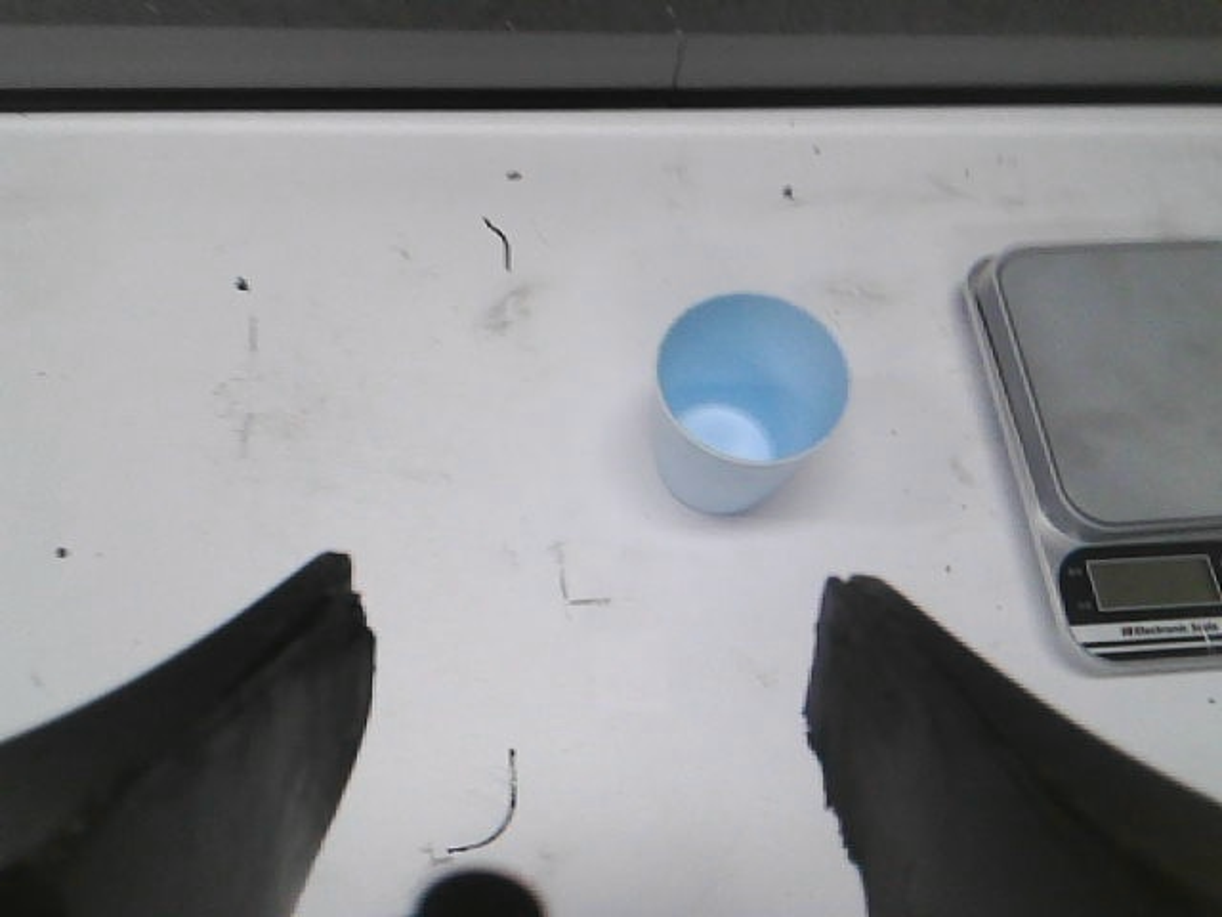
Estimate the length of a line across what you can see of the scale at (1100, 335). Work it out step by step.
Actual size ≈ 19.3 cm
Edges: (1094, 245), (1094, 661)
Size in the image = 661 − 245 = 416 px
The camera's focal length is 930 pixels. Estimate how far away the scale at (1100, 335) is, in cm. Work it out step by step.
Distance from the camera = focal length × actual size ÷ size in the image = 930 × 19.3 ÷ 416 = 43.1 cm
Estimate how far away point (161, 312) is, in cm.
44.2
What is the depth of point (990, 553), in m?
0.414
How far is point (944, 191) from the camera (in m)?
0.506
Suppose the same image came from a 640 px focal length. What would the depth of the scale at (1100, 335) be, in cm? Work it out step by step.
Distance from the camera = focal length × actual size ÷ size in the image = 640 × 19.3 ÷ 416 = 29.7 cm
